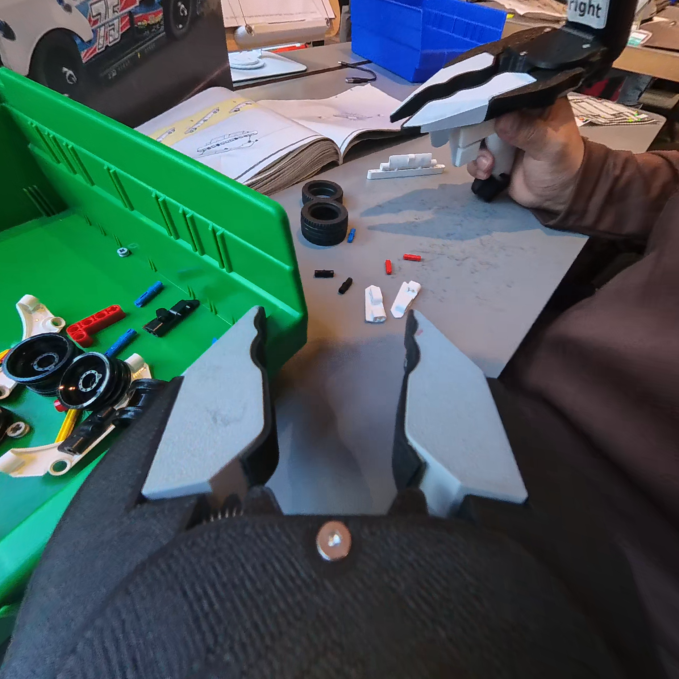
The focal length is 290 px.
estimated 3D distance, the grey bench at (479,275) to the surface at (180,421): 26 cm
the grey bench at (479,275)-the surface at (478,383) closer to camera: the surface at (478,383)
depth excess of the surface at (38,471) over the surface at (118,598): 9 cm
depth to the surface at (180,421): 8 cm
the surface at (668,2) depth: 105 cm
depth reading for the surface at (507,411): 8 cm
